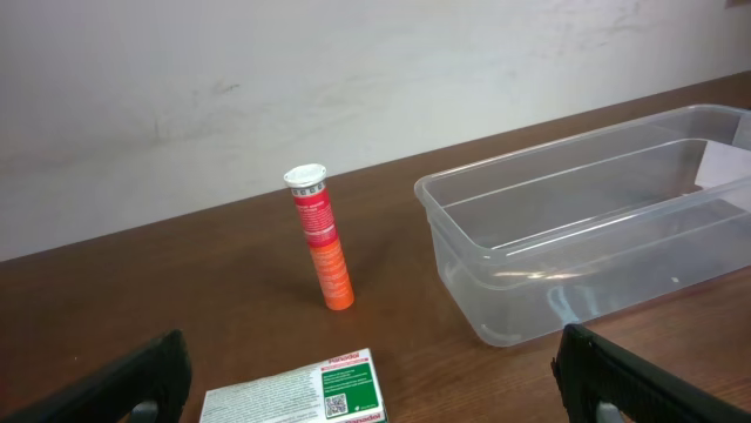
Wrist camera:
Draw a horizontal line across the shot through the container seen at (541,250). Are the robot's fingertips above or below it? below
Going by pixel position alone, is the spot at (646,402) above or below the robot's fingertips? below
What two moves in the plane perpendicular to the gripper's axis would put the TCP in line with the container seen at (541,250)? 4.0in right; 2.1in down
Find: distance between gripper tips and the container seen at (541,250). 6.8in
